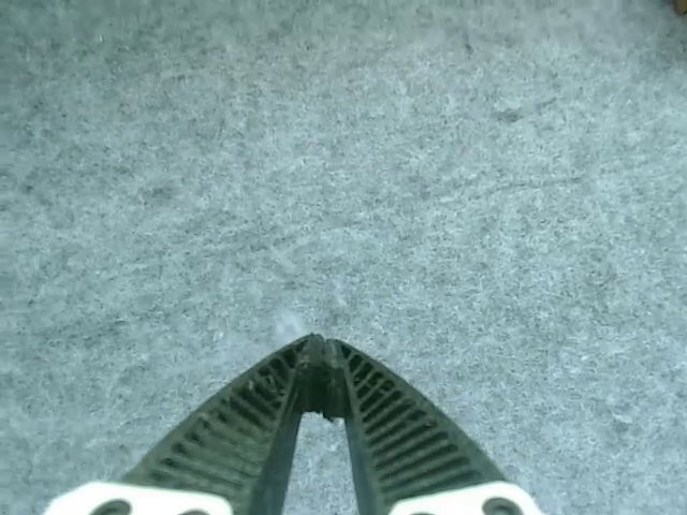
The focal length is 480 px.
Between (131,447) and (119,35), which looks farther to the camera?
(119,35)

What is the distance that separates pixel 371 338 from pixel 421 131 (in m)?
0.101

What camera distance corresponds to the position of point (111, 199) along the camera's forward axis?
0.219 m

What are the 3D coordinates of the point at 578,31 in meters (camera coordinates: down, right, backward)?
(-0.115, 0.113, -0.247)

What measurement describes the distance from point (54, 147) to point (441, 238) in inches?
7.18

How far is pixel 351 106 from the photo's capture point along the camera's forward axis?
0.233m

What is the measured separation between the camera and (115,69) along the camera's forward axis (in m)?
0.229

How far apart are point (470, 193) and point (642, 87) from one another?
0.347 ft

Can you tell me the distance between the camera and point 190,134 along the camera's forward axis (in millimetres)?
226

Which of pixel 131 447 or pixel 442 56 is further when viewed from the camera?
pixel 442 56

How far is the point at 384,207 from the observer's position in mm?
226

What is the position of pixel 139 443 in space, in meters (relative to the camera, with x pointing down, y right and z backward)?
(0.077, -0.091, -0.203)

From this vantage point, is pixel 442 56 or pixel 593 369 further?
pixel 442 56

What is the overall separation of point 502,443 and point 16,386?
20.9 centimetres

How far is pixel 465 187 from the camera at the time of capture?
23.0 centimetres

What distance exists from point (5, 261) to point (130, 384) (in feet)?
0.256

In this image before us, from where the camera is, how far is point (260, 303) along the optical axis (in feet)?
0.705

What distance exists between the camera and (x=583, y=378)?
0.218 m

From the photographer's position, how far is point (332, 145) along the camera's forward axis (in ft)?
0.753

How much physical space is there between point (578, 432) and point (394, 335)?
9.2 cm

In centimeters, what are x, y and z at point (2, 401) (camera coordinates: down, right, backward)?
(6.0, -14.8, -20.2)
